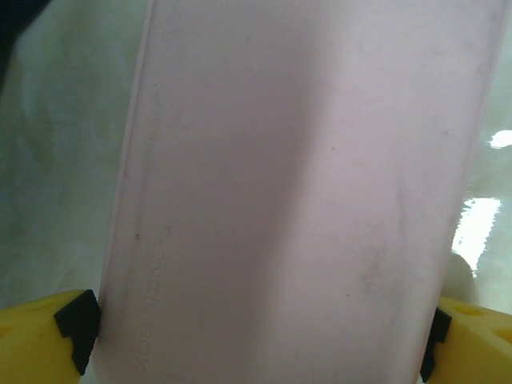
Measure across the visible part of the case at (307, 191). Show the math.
Real size: about 8.4 cm
Edge pixels: (121, 162), (457, 216)
Size in the image = sqrt((457 - 121)^2 + (216 - 162)^2) = 340 px
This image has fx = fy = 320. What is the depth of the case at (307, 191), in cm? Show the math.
Distance from the camera = focal length * real size / size in the image = 320 * 8.4 / 340 = 7.9 cm
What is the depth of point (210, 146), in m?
0.08
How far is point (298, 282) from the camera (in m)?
0.07
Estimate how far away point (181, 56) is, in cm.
7.8
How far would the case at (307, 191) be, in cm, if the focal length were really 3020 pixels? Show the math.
Distance from the camera = focal length * real size / size in the image = 3020 * 8.4 / 340 = 74.6 cm
